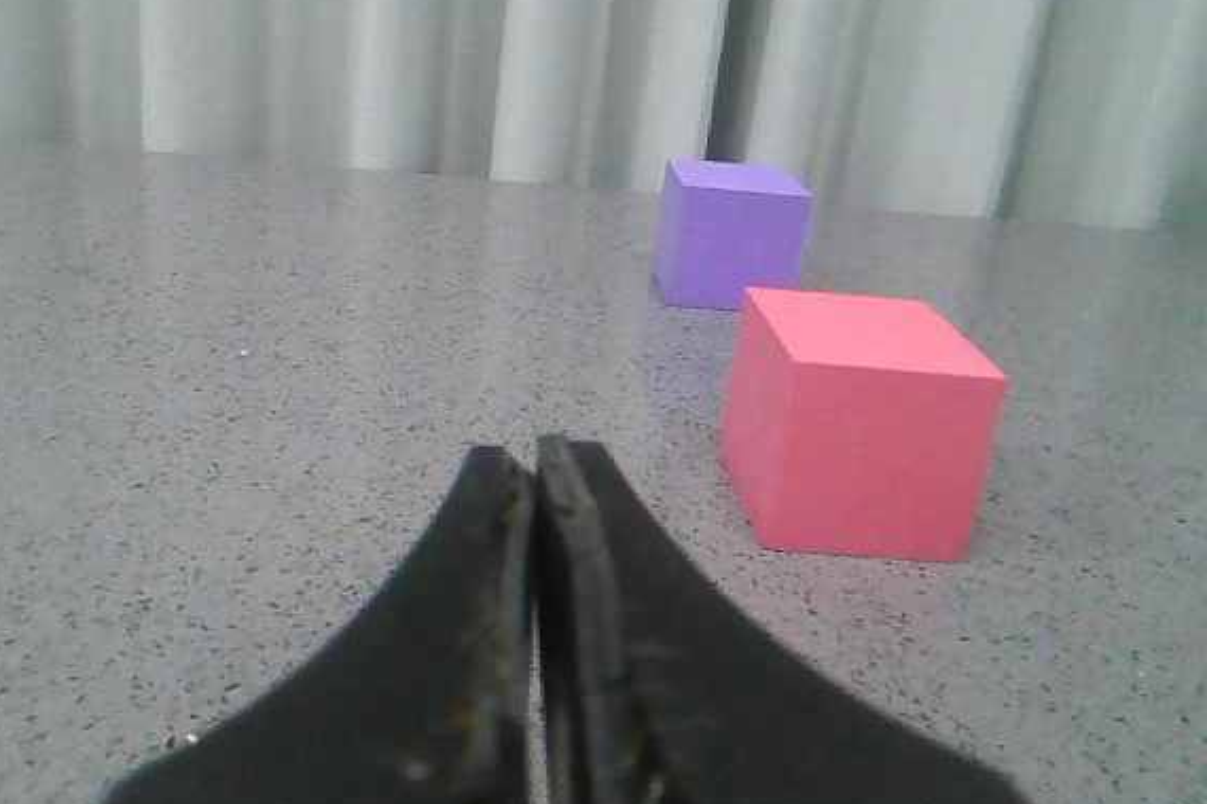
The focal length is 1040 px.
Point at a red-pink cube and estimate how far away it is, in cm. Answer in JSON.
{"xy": [862, 422], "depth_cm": 29.1}
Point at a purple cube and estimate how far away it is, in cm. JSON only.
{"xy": [731, 231], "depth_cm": 48.5}
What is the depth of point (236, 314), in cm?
43.9
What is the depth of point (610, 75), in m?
0.724
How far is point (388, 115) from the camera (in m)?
0.698
